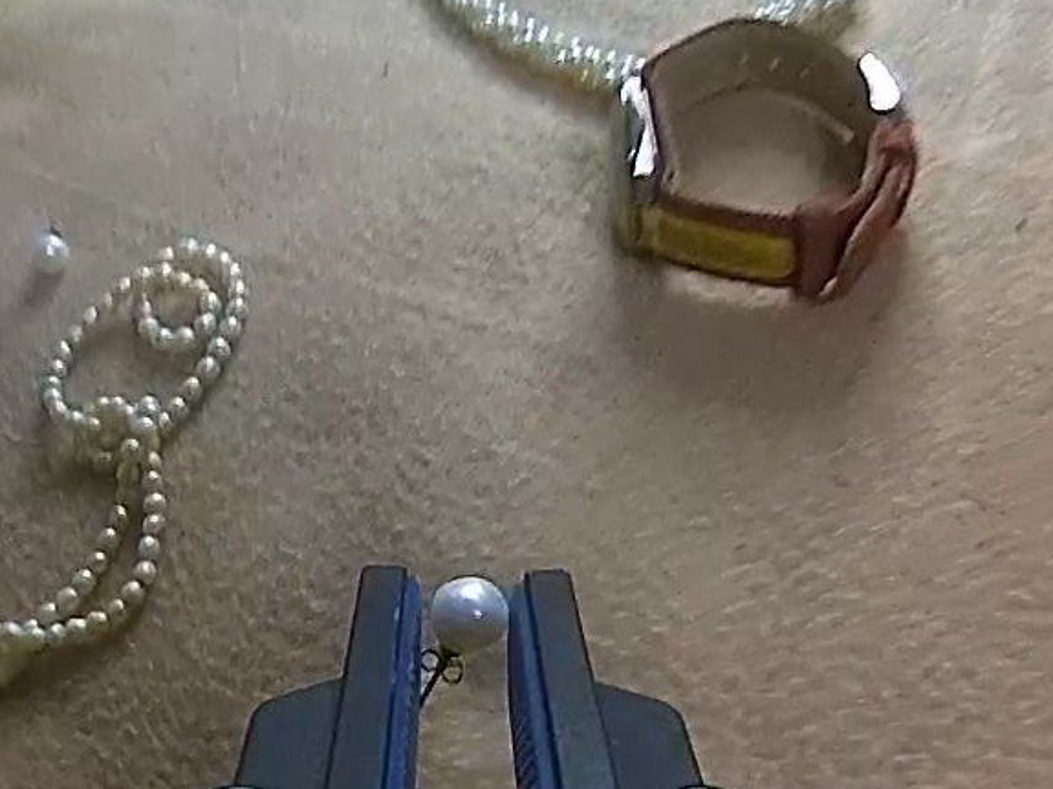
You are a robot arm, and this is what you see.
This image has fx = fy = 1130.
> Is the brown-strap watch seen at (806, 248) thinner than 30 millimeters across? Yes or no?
no
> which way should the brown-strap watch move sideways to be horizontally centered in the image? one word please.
left
